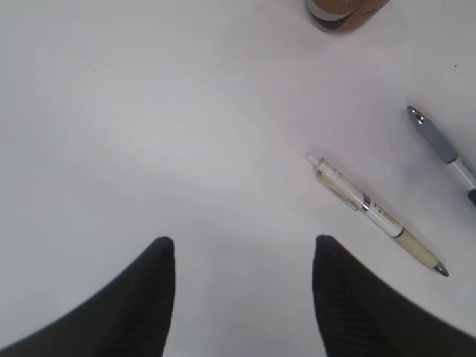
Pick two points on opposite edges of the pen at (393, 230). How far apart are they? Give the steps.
Actual span: about 14.7 cm
Endpoints: (306, 157), (448, 276)
Span in pixels = sqrt((448 - 306)^2 + (276 - 157)^2) = 185 px
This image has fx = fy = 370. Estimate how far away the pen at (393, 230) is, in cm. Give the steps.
Distance = focal length * actual span / span in pixels = 370 * 14.7 / 185 = 29.4 cm
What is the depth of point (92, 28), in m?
0.272
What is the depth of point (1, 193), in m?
0.259
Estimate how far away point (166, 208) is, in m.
0.273
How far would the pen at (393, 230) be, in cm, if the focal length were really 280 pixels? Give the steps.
Distance = focal length * actual span / span in pixels = 280 * 14.7 / 185 = 22.2 cm
